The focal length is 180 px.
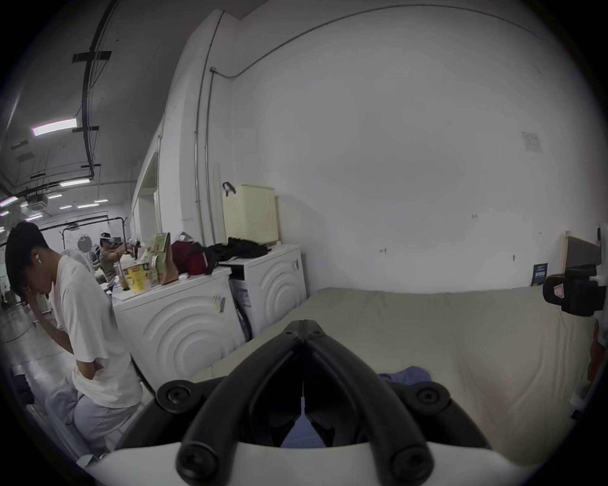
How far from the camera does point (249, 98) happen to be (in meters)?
1.659

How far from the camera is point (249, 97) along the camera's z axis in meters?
1.651

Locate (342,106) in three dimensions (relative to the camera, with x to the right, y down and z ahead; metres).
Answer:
(0.294, -1.061, 1.103)

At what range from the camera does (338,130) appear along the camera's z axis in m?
1.168

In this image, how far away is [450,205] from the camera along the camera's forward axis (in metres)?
0.849

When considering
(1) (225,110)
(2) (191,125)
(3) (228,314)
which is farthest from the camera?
(1) (225,110)

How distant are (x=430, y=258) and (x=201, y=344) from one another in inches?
53.48

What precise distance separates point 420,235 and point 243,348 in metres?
1.177

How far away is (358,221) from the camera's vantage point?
1.225 metres

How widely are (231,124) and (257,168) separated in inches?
37.46

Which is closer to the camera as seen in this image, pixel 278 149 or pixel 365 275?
pixel 365 275

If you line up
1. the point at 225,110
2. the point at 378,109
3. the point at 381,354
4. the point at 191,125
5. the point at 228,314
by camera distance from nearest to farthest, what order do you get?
the point at 381,354
the point at 228,314
the point at 378,109
the point at 191,125
the point at 225,110

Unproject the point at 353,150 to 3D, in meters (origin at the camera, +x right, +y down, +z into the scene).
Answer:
(0.351, -0.663, 1.142)

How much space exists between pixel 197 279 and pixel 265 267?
0.400m

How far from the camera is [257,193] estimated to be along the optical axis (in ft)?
4.248

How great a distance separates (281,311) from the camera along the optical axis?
43.20 inches

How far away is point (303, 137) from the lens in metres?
1.345

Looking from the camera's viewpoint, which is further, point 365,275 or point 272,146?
point 272,146

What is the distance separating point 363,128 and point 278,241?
112.3cm

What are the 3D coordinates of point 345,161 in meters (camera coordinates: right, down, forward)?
(0.295, -0.594, 1.198)

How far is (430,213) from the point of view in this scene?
93.3 centimetres

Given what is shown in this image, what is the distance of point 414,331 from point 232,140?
8.279 ft
